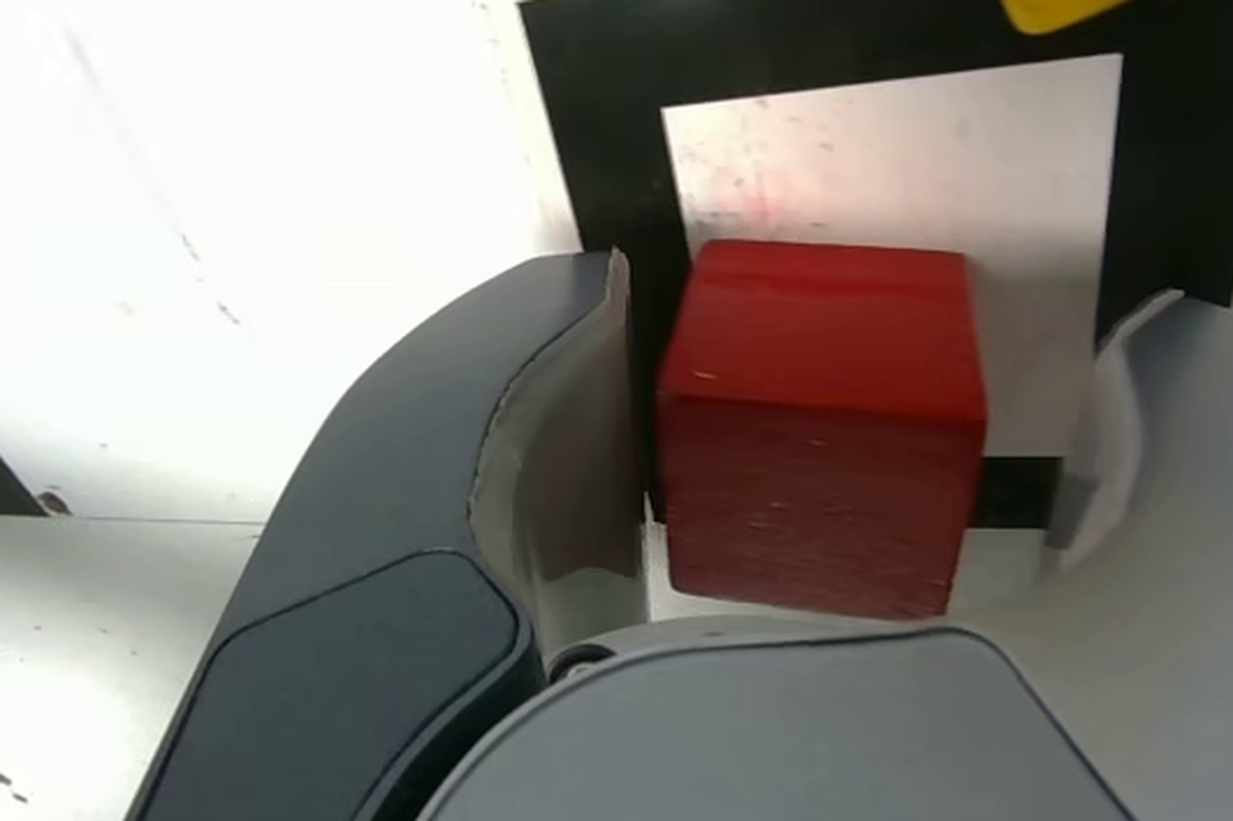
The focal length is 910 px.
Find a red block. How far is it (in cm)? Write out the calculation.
Position in the image: (821, 388)
Endpoints: (659, 421), (983, 437)
Apparent span = √((983 - 659)² + (437 - 421)²) = 324 px
Physical span ≈ 4.0 cm
Distance from the camera = focal length · physical span / apparent span = 910 · 4.0 / 324 = 11.2 cm
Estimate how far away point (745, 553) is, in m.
0.13
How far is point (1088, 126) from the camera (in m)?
0.12
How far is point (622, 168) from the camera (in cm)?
14.2
